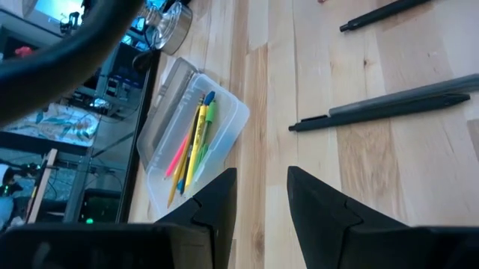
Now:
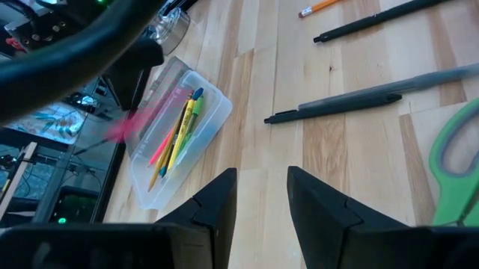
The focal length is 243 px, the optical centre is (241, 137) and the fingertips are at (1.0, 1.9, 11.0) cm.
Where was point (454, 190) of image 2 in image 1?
out of view
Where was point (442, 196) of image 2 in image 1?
out of view
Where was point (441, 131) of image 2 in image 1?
out of view
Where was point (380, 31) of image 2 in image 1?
[429, 12]
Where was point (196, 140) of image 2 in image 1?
[213, 154]
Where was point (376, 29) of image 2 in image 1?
[423, 10]
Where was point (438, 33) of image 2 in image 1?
out of view
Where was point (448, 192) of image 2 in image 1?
out of view
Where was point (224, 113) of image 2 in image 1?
[241, 122]
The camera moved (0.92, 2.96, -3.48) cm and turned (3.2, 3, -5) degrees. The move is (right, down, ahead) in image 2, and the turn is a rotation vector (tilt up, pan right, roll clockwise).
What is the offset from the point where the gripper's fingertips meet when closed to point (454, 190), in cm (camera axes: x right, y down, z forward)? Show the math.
Same point in image 1: out of view, so can't triangulate
Depth: about 15.7 cm
Right of the camera: about 13.9 cm
Down from the camera: about 3.5 cm
Offset = (right, down, depth) - fingertips = (13.9, 3.5, 15.7) - (1.0, 1.9, 11.0) = (12.9, 1.6, 4.7) cm
Between the fingers? no
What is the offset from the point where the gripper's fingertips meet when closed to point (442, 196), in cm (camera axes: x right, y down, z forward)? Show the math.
Same point in image 1: out of view, so can't triangulate
Depth: about 15.9 cm
Right of the camera: about 13.4 cm
Down from the camera: about 4.0 cm
Offset = (right, down, depth) - fingertips = (13.4, 4.0, 15.9) - (1.0, 1.9, 11.0) = (12.4, 2.1, 4.9) cm
Between the fingers? no
